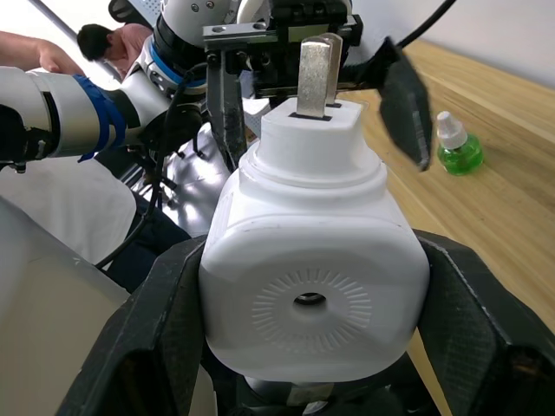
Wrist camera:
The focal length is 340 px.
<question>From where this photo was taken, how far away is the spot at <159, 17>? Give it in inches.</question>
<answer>The depth is 10.1 inches.</answer>
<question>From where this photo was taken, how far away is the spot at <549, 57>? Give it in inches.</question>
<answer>The depth is 15.1 inches.</answer>
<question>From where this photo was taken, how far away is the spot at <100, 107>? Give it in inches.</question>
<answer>The depth is 11.2 inches.</answer>
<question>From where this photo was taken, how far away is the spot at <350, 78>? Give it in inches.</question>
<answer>The depth is 7.3 inches.</answer>
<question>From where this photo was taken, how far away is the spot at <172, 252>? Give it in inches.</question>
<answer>The depth is 3.3 inches.</answer>
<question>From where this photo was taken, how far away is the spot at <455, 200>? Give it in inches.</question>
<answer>The depth is 15.0 inches.</answer>
